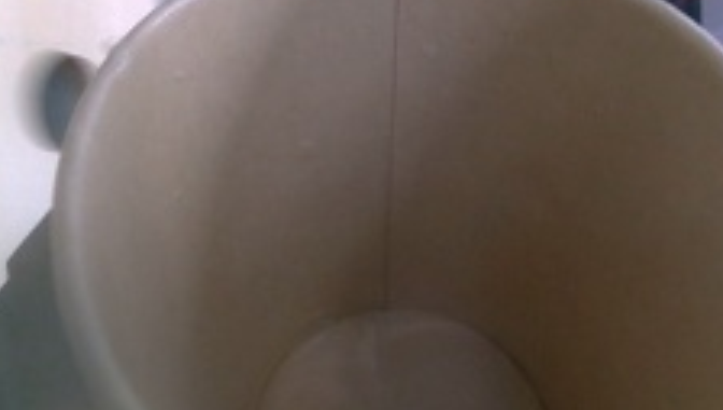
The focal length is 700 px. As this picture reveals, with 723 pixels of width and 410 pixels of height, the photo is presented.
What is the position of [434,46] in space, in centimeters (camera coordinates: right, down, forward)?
(1.1, -2.5, 10.7)

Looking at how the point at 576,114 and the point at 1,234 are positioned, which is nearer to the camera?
the point at 576,114

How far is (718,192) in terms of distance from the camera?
0.277 ft

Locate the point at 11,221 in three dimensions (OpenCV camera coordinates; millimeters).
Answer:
(-156, 7, 307)

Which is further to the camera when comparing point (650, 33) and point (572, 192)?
point (572, 192)

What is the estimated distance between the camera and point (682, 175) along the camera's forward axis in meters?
0.089

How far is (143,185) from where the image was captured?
0.082m

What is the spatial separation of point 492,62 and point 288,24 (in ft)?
0.108

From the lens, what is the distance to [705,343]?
0.281 feet

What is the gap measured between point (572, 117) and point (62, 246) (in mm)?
72

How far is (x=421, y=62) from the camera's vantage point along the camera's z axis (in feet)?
0.361

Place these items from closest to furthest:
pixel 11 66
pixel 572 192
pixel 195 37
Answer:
pixel 195 37
pixel 572 192
pixel 11 66

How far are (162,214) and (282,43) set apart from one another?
29 millimetres

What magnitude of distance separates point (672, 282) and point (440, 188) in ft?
0.162

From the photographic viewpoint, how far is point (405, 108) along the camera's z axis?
0.387 ft

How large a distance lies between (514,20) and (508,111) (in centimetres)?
1.8

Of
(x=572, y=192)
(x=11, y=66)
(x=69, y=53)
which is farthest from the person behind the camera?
(x=69, y=53)

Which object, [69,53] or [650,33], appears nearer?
[650,33]

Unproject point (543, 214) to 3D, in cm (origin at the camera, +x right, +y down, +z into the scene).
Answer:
(3.1, 0.1, 12.0)

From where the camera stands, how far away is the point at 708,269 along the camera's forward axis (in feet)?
0.283

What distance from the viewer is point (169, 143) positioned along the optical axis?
0.087 m

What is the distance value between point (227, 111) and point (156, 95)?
0.045 feet

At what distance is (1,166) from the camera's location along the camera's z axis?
0.299m
